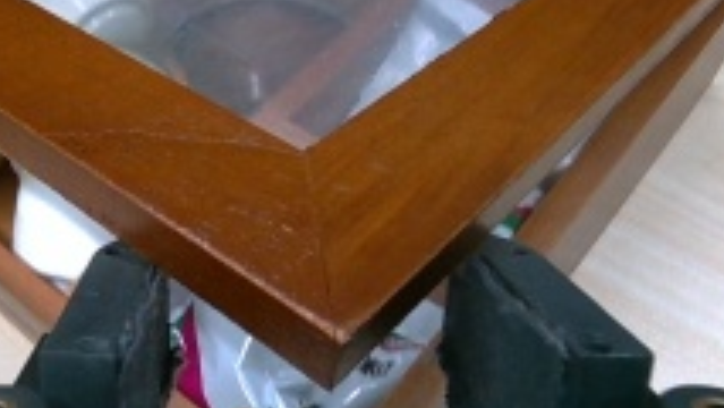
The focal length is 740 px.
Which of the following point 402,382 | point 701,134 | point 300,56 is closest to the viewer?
point 402,382

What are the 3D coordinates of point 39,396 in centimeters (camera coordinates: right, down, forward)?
(-3.0, 1.8, 6.5)

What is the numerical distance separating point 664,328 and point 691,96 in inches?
2.59

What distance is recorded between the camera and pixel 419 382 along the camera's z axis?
0.129 metres

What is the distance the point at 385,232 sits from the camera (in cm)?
8.6

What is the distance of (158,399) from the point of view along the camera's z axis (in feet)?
0.270

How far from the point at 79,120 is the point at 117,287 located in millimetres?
25

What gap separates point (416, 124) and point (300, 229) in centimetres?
2.8

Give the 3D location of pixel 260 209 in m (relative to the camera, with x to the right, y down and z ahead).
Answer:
(-0.012, 0.001, 0.085)

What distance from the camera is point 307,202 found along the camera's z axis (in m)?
0.087

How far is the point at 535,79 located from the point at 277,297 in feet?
0.212

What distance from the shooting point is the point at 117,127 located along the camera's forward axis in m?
0.091

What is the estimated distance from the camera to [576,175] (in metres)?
0.154

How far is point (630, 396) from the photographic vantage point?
0.074 metres

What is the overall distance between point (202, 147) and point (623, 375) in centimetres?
5.3

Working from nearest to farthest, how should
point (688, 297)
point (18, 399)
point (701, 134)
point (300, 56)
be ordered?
point (18, 399)
point (300, 56)
point (688, 297)
point (701, 134)

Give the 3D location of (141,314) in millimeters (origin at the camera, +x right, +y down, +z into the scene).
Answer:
(-23, 12, 75)

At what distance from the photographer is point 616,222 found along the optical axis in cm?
21.7

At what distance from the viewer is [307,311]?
2.97 inches

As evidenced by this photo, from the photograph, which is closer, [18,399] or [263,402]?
[18,399]

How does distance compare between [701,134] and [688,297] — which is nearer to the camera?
[688,297]

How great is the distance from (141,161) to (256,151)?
0.048ft

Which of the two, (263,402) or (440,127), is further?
(263,402)
